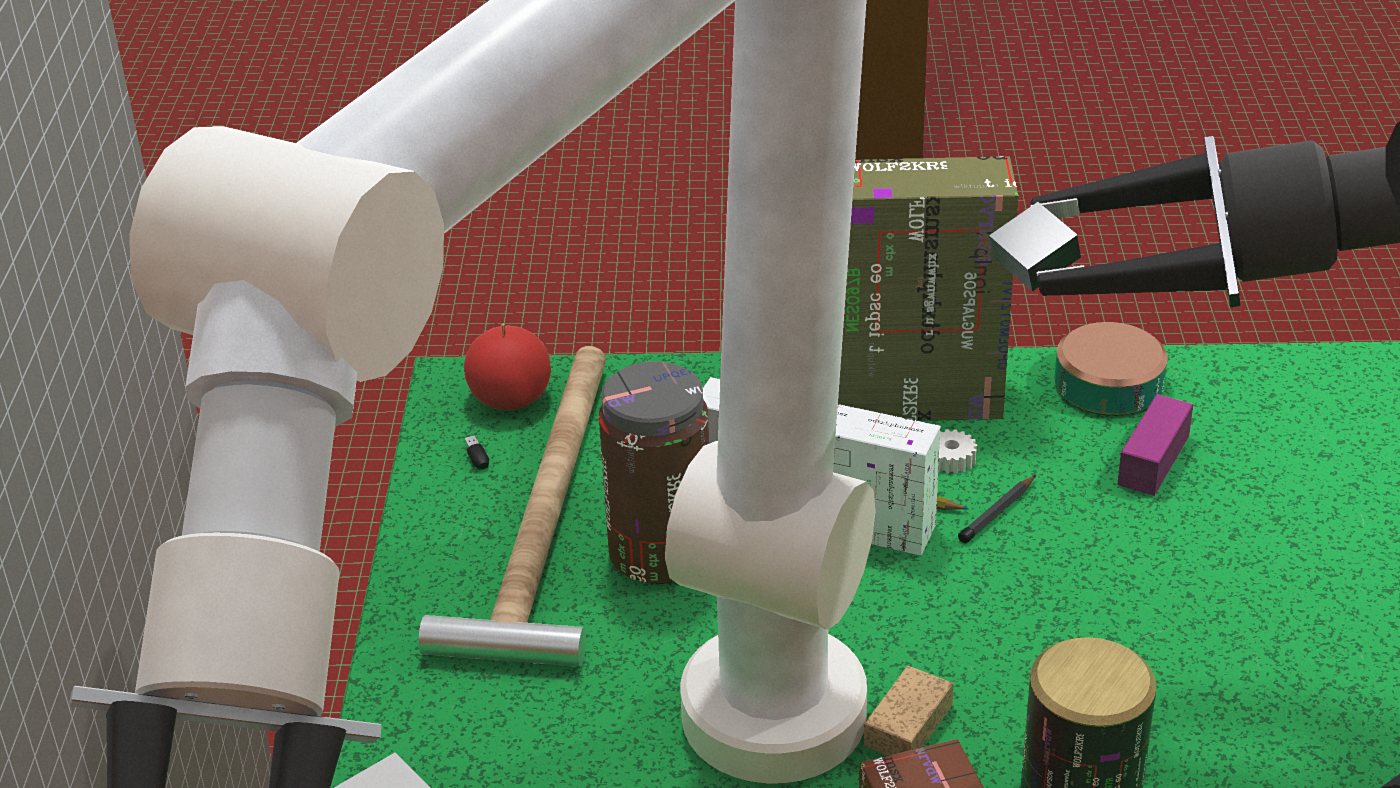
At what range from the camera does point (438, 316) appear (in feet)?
10.096

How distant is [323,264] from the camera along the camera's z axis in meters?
0.860

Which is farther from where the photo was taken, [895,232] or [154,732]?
[895,232]

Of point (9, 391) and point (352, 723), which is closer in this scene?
point (352, 723)

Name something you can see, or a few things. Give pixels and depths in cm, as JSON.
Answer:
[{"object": "can", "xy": [1110, 368], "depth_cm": 163.1}, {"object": "block", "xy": [1155, 444], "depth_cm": 155.9}]

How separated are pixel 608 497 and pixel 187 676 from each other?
2.204 feet

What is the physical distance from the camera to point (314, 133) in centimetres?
92.6

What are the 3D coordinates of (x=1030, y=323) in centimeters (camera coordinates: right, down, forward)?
(47.0, -10.0, 301.7)

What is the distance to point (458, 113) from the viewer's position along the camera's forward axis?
3.052 feet

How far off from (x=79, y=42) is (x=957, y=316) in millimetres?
663

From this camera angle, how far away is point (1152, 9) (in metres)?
3.789

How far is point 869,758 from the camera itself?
136.0cm

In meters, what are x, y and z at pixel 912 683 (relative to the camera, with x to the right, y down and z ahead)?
(0.139, 0.189, 1.383)

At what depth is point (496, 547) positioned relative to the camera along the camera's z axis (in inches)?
60.55

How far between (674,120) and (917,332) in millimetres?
1980

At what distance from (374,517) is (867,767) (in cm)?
149.7

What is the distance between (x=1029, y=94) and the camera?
355.3 cm
